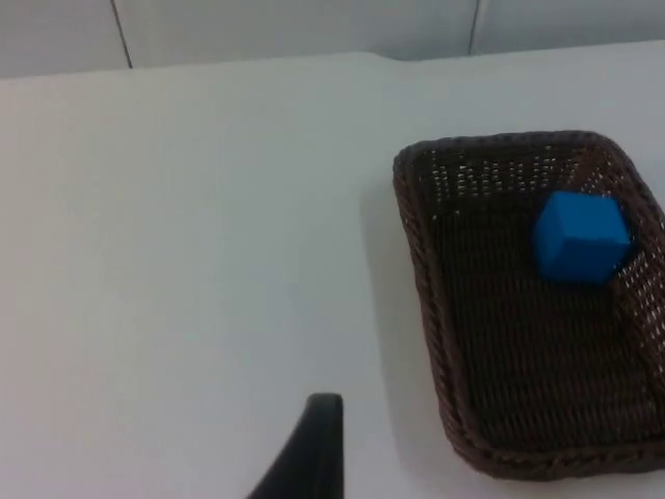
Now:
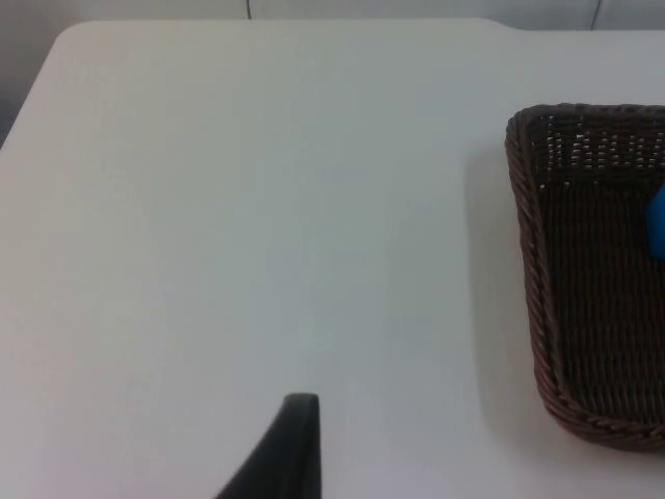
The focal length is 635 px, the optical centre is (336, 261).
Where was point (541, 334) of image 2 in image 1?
[442, 374]
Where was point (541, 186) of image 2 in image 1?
[434, 217]
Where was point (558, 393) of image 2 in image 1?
[463, 432]
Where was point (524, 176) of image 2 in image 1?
[412, 214]
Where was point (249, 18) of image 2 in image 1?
[130, 66]
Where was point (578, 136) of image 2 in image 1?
[461, 167]
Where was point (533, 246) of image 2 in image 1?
[427, 285]
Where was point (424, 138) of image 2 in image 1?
[317, 179]
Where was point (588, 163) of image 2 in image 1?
[474, 192]
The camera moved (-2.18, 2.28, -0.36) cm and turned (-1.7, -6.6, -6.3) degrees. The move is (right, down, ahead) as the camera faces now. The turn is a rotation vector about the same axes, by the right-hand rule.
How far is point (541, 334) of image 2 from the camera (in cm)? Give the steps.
In image 1: (442, 374)
Lens distortion: small
Without the rotation = (442, 374) rotated by (1.7, 6.6, 6.3) degrees = (506, 372)
Disparity in y = 372 − 334 = 38 px
Pixels from centre = 372 − 261 = 111 px
Depth = (focal length × move down − pixels from centre × move ahead) / disparity = (635 × 2.28 − 111 × (-0.36)) / 38 = (1447.8 − (-39.96)) / 38 = 1487.76 / 38 = 39.2 cm
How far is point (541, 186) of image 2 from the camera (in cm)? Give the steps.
In image 1: (434, 217)
Lens distortion: small
Without the rotation = (434, 217) rotated by (1.7, 6.6, 6.3) degrees = (516, 212)
Disparity in y = 212 − 186 = 26 px
Pixels from centre = 212 − 261 = -49 px
Depth = (focal length × move down − pixels from centre × move ahead) / disparity = (635 × 2.28 − (-49) × (-0.36)) / 26 = (1447.8 − 17.64) / 26 = 1430.16 / 26 = 55.0 cm
